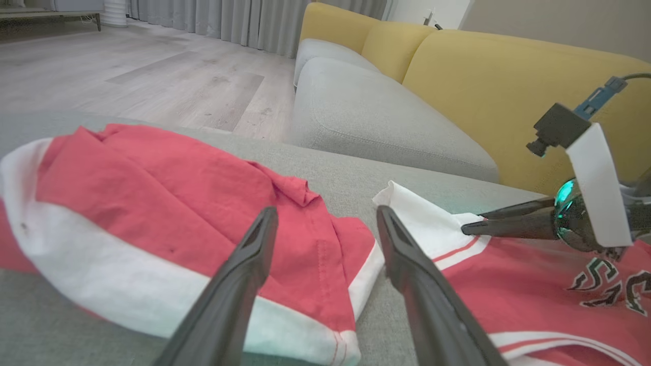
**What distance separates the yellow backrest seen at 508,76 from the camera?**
~76.0 centimetres

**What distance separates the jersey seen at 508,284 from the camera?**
~20.0 centimetres

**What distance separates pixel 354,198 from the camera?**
~26.4 centimetres

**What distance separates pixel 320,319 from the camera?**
~13.3 centimetres

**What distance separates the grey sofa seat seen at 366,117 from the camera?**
~62.2 centimetres

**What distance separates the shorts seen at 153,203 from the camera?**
~12.8 centimetres

